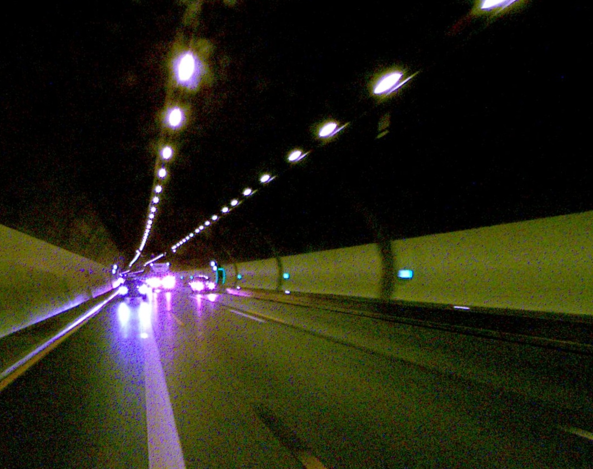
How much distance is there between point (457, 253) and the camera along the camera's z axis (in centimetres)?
2353

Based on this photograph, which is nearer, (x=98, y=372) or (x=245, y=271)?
(x=98, y=372)

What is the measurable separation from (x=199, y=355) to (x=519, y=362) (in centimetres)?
598

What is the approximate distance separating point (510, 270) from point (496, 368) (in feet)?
37.6

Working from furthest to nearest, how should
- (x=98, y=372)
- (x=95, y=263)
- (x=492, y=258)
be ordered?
(x=95, y=263), (x=492, y=258), (x=98, y=372)

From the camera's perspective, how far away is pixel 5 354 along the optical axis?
30.3ft

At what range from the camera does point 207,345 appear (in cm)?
1224

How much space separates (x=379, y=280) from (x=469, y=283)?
7537 millimetres

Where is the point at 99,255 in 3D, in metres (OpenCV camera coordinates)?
(-16.62, 1.61, 40.17)

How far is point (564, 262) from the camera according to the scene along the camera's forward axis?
18668 mm

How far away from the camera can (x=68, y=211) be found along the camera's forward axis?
63.2 feet

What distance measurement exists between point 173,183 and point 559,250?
72.1 ft

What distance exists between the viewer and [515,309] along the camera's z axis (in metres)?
20.2

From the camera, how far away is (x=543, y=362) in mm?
10874

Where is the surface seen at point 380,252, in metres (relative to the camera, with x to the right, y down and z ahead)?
(3.88, 1.03, 29.66)

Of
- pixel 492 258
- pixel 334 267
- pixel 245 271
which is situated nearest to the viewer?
pixel 492 258

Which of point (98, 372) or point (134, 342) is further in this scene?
point (134, 342)

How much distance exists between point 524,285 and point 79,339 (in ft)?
49.3

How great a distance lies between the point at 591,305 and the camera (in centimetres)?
1758

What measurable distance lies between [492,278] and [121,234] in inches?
1369

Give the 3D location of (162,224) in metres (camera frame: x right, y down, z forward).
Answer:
(-16.49, -1.37, 60.08)

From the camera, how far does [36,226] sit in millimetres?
15290
